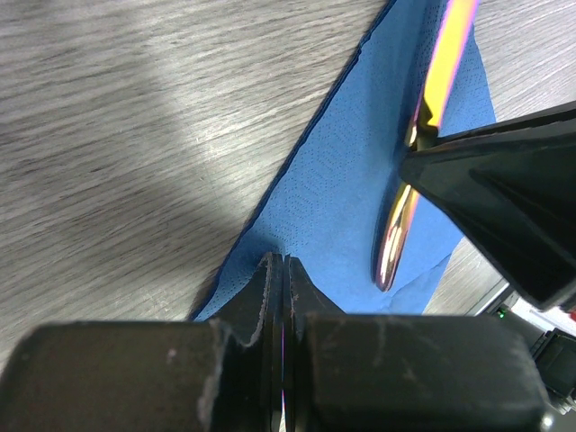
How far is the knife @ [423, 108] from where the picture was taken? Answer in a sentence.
It's roughly 153 millimetres from the lens.
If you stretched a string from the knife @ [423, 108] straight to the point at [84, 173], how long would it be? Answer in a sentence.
The distance is about 133 millimetres.
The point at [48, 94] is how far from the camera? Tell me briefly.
78 millimetres.
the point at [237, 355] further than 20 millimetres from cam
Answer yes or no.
yes
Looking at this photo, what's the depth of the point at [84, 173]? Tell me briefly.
90 millimetres, roughly.
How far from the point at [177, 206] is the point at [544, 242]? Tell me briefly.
Estimated: 126 millimetres.
